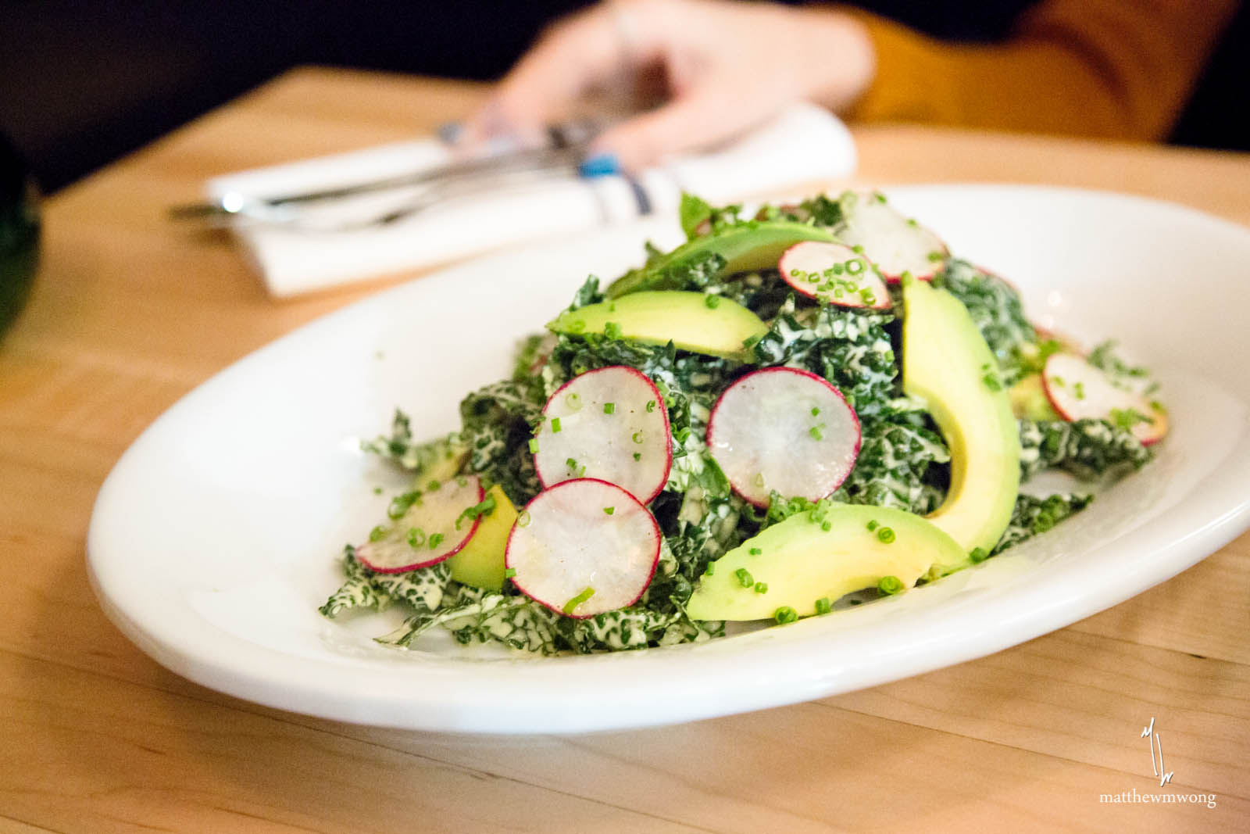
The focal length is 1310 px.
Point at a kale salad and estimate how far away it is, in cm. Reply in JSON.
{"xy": [745, 442], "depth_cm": 31.4}
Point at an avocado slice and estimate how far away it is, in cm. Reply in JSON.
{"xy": [962, 415], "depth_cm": 32.1}
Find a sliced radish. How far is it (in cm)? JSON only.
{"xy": [584, 548], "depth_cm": 29.7}
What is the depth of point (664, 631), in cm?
28.9
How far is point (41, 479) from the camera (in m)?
0.382
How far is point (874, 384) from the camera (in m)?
0.324
